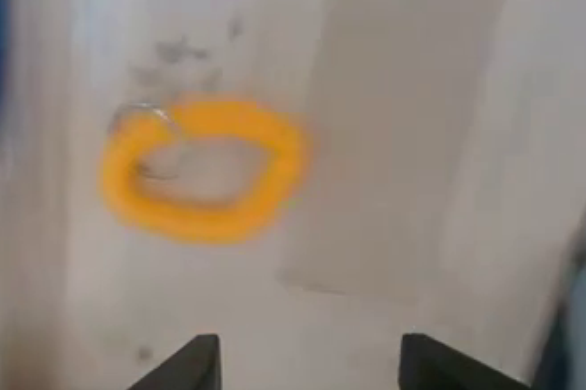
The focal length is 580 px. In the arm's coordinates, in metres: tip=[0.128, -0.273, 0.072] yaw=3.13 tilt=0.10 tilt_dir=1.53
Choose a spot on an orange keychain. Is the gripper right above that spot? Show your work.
Orange keychain: pixel (207, 120)
Going straight down, the gripper lands at: (284, 205)
Gap right in the picture ~ -0.023 m
Gap up in the picture ~ 0.027 m
Picture right, in the arm's axes = (cos(yaw), sin(yaw)) = (cos(3.13), sin(3.13)) = (-1.000, 0.012)
Picture up, in the arm's axes = (-sin(yaw), cos(yaw)) = (-0.012, -1.000)
Move = gap right * picture right + gap up * picture up = -0.023 * (-1.000, 0.012) + 0.027 * (-0.012, -1.000) = (0.023, -0.027) m
Goal = tip + move = (0.128, -0.273) + (0.023, -0.027) = (0.151, -0.300) m
Distance to move = sqrt(0.023**2 + (-0.027)**2) = 0.035 m
Lined up (within 0.02 m)? 0.035 >= 0.02, so no
